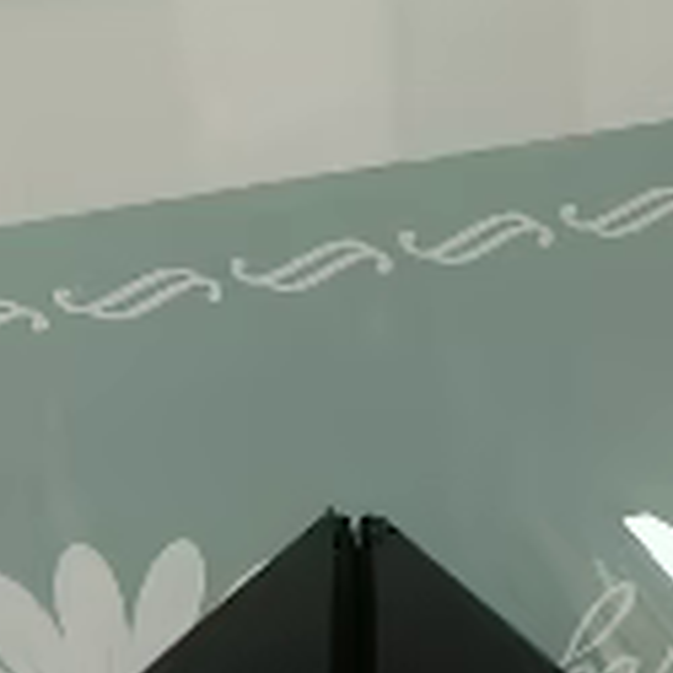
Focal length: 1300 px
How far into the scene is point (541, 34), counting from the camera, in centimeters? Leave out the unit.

26.2

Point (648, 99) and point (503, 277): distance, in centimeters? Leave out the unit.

4.8

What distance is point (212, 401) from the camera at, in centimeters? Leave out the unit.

27.6

